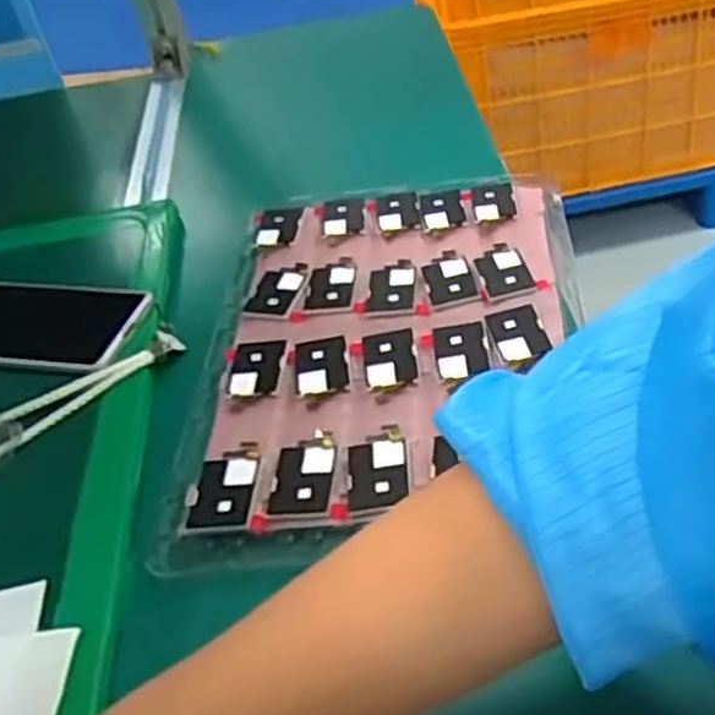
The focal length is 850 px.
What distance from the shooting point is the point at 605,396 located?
0.942ft

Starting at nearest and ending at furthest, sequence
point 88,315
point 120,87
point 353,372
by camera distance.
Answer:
1. point 353,372
2. point 88,315
3. point 120,87

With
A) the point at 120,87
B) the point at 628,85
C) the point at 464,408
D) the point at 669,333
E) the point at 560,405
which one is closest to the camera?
the point at 669,333

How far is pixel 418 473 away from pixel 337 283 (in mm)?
179

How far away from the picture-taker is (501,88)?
142.8 centimetres

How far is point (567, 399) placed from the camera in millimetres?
296

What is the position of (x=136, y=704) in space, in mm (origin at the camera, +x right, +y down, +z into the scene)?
(-78, 124, 339)

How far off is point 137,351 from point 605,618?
38.7cm

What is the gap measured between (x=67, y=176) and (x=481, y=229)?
73.6 cm

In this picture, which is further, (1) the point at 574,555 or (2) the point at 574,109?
(2) the point at 574,109

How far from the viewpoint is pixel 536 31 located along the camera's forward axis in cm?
138.6

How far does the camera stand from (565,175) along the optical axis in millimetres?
1555

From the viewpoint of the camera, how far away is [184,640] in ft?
1.47

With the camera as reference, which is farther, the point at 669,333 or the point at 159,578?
the point at 159,578

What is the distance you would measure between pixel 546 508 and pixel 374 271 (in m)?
0.35

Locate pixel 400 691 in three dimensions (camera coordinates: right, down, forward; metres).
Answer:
(0.018, 0.122, 0.333)

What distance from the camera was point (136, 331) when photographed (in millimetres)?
602

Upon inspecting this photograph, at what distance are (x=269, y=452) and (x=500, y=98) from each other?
3.564 ft

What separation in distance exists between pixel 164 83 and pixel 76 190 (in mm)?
342

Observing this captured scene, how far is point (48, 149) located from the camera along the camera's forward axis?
3.596ft

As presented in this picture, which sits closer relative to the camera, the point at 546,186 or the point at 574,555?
the point at 574,555

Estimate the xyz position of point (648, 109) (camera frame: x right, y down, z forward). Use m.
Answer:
(0.545, -0.463, 1.497)

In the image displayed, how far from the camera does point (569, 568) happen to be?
0.953ft
